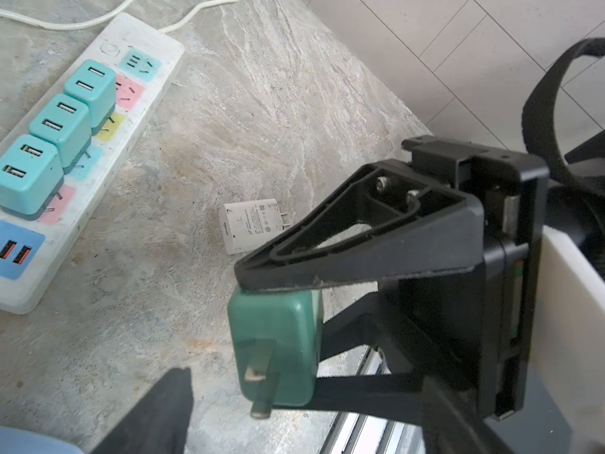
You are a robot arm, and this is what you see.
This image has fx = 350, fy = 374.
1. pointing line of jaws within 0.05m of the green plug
yes
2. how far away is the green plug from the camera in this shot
0.125m or so.
